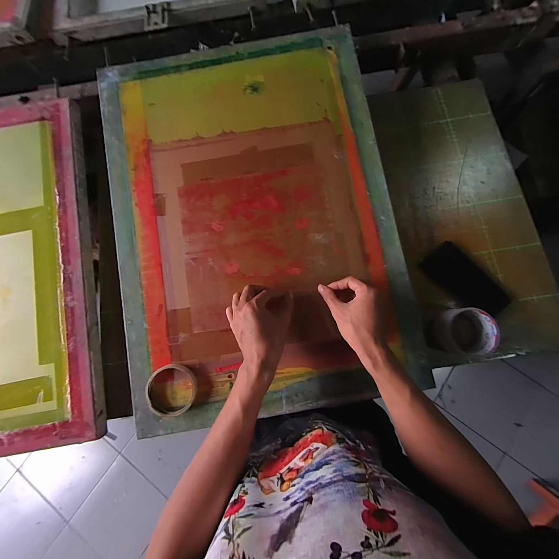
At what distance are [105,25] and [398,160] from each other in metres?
0.741

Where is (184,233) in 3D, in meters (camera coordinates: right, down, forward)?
(-0.183, -0.090, 0.454)

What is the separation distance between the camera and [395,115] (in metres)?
0.558

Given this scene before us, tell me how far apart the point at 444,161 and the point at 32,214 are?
878 mm

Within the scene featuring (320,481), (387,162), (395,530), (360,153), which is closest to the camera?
(395,530)

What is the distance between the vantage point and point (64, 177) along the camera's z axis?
48.8 cm

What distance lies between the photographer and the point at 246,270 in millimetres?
440

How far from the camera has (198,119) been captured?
1.591ft

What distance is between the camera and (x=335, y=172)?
1.495 feet

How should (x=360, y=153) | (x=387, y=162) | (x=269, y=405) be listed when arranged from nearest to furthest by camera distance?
(x=269, y=405) → (x=360, y=153) → (x=387, y=162)

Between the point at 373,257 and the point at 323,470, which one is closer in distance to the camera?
the point at 323,470

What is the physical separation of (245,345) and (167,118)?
482 millimetres

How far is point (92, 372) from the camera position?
0.435m

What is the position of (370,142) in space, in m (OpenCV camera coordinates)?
(0.180, -0.271, 0.465)

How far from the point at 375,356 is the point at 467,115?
626 mm

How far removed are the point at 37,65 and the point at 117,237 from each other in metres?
0.606

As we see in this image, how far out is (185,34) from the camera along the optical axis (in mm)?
578

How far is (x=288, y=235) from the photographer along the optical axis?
1.458 feet

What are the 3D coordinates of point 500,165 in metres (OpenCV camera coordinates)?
(0.482, -0.248, 0.514)

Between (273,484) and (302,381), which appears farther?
(302,381)

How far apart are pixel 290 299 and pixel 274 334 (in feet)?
0.271

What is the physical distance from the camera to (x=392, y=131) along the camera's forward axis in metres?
0.555
